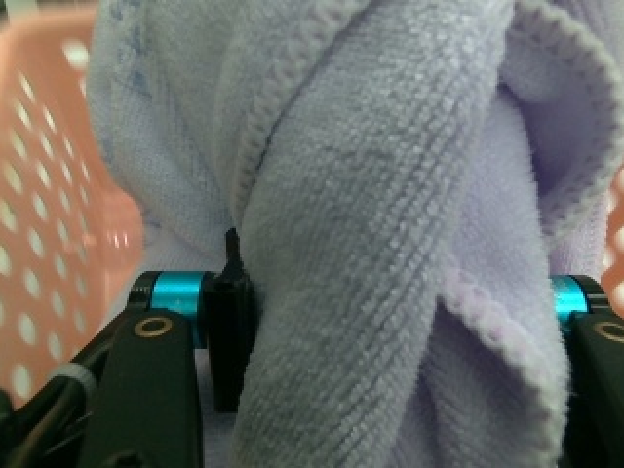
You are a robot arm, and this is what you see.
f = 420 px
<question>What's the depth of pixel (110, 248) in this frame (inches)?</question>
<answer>8.0</answer>
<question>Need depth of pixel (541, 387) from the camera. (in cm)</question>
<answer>5.6</answer>
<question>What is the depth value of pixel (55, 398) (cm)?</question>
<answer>6.5</answer>
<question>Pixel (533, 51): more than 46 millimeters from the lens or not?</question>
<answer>Yes.</answer>
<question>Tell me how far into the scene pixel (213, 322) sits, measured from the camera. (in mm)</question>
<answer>76</answer>
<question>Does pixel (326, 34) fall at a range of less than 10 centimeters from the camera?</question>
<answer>Yes.</answer>
